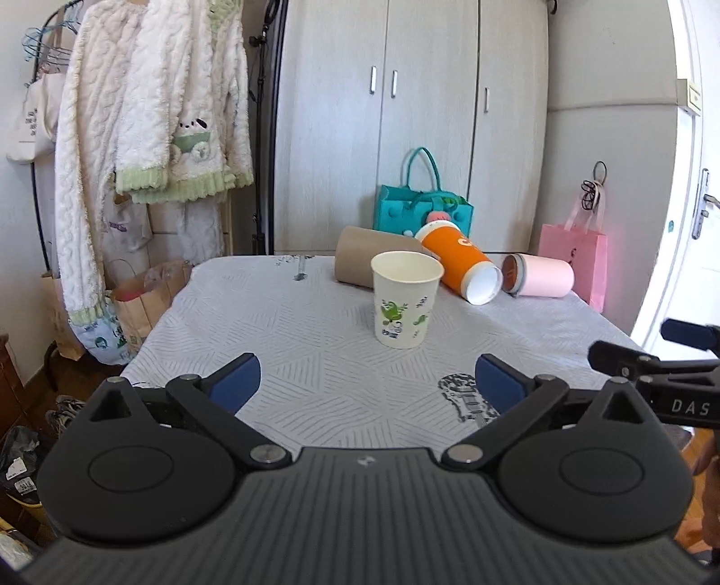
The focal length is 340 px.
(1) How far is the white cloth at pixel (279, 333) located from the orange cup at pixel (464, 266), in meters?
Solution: roughly 0.244 m
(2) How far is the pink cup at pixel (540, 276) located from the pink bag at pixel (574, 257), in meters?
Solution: roughly 0.687 m
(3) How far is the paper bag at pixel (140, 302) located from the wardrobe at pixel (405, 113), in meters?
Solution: roughly 1.038 m
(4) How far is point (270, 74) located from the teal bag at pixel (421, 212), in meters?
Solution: roughly 0.729 m
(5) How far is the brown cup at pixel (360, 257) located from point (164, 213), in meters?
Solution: roughly 1.060 m
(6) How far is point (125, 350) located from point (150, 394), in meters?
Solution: roughly 1.173 m
